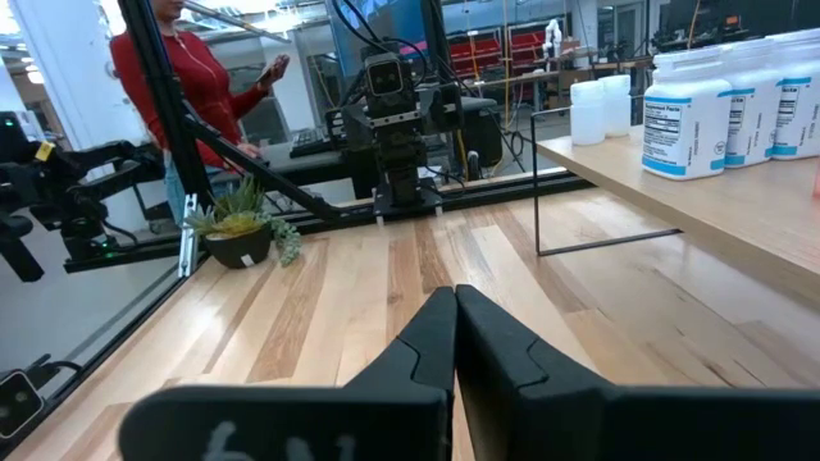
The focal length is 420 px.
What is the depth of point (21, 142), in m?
0.68
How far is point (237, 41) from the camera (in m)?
3.48
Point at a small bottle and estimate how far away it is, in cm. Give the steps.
Position in the image: (587, 128)
Edge pixels: (571, 114), (604, 112)
Span in the image = √((604 − 571)² + (114 − 112)²) = 33 px
Real span ≈ 3.3 cm
Distance = focal length × real span / span in the image = 420 × 3.3 / 33 = 42.0 cm
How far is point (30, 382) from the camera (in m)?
0.38
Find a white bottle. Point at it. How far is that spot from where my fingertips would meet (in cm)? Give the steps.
Where the fingertips would meet: at (457, 306), depth ≈ 10.9 cm
White bottle: at (687, 101), depth ≈ 27.4 cm
Ahead = object depth − fingertip depth = 27.4 − 10.9 = 16.5 cm
Right of the fingertips ≈ 16.9 cm
Down from the fingertips ≈ -10.7 cm
Straight-line distance = √(ahead² + right² + down²) = √(16.5² + 16.9² + (-10.7)²) = 25.9 cm
